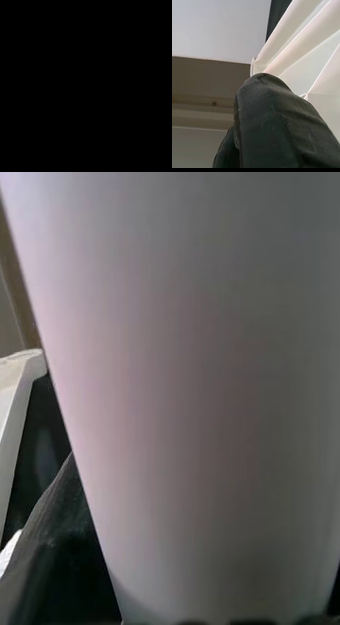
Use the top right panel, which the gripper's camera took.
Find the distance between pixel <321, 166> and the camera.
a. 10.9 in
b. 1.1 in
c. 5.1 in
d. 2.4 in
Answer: d
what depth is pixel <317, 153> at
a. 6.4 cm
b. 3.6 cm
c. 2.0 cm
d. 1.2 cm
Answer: a
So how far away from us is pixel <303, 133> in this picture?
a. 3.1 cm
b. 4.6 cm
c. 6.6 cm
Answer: c
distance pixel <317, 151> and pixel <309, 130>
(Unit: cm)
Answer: 0.8 cm
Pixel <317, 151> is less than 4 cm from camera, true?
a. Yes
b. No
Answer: b
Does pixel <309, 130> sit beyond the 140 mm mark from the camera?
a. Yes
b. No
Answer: b
